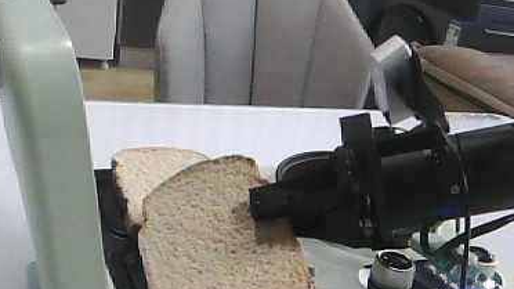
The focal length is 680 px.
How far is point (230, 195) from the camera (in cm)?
48.7
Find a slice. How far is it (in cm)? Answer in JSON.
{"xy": [224, 271], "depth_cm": 44.7}
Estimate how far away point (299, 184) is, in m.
0.456
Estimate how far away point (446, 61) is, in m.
1.923
